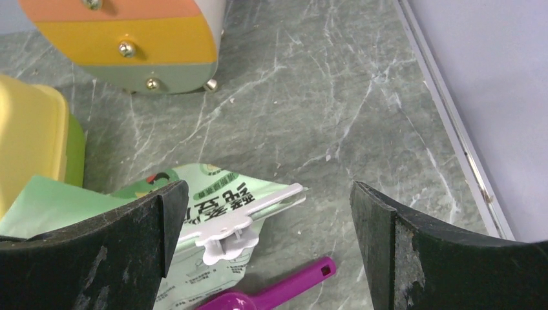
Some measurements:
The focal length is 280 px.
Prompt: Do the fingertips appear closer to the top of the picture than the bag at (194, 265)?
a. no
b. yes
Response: b

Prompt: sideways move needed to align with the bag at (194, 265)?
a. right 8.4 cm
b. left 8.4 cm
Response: b

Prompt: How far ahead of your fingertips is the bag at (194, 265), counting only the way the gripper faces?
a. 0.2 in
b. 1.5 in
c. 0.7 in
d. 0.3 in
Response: c

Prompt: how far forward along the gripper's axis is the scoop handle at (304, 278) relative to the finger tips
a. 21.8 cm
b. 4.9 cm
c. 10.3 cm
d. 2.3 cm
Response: d

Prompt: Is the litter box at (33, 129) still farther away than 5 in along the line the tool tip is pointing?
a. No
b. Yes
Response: b

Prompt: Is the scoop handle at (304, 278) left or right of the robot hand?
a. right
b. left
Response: a

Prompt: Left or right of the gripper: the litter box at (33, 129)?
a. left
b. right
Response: a

